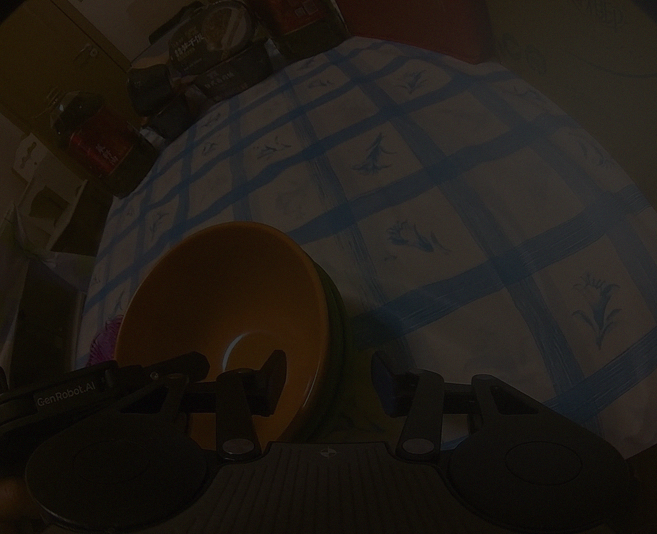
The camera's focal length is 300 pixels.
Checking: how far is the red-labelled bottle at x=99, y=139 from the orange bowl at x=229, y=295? 61.2 cm.
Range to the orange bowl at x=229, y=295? 19.1 cm.
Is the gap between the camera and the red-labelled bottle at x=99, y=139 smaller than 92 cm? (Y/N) Y.
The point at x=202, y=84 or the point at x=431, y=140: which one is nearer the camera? The point at x=431, y=140.
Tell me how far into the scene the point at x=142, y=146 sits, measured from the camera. 57.7 cm.
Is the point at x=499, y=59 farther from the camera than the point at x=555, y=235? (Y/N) Y.
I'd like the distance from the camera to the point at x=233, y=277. 18.5 cm.
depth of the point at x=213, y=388 8.8 cm.
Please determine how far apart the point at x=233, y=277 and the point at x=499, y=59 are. 46.4 cm.
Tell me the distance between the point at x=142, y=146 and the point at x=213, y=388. 72.8 cm.
